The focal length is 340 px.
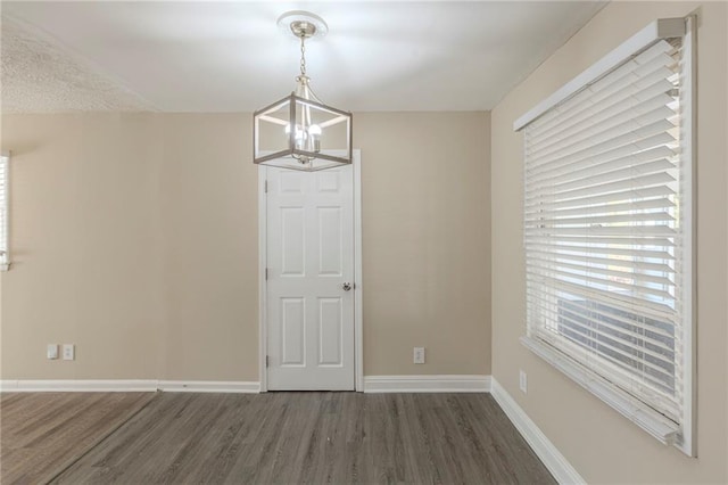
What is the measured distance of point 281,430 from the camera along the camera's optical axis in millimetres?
2451

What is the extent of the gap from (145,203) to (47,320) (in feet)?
4.61

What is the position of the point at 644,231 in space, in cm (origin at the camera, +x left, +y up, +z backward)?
(-112, 4, -135)

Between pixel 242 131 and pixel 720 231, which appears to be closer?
pixel 720 231

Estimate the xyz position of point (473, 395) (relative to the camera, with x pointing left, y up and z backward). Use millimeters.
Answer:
(-964, -1343, -2971)

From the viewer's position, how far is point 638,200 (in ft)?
4.55

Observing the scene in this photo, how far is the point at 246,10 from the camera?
1.69 m

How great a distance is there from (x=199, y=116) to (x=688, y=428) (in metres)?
3.68

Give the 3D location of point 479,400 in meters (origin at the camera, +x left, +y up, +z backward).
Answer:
(-0.99, -1.35, -2.89)

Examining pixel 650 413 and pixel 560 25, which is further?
pixel 560 25

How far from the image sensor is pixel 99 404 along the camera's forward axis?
2869 millimetres

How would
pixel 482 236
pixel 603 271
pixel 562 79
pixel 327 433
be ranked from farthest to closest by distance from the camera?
pixel 482 236, pixel 327 433, pixel 562 79, pixel 603 271

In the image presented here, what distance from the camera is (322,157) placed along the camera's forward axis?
152 cm

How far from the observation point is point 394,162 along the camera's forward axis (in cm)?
306

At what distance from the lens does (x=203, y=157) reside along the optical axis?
10.1 ft

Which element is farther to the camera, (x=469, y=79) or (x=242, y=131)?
(x=242, y=131)

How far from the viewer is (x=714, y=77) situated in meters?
1.08

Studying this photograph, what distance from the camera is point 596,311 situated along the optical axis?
164cm

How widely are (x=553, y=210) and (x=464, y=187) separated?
1.11 m

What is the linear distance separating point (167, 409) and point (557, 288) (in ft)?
10.1

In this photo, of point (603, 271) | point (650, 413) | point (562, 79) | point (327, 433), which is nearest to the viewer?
point (650, 413)

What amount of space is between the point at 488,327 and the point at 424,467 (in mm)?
1394

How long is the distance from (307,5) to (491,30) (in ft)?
3.27
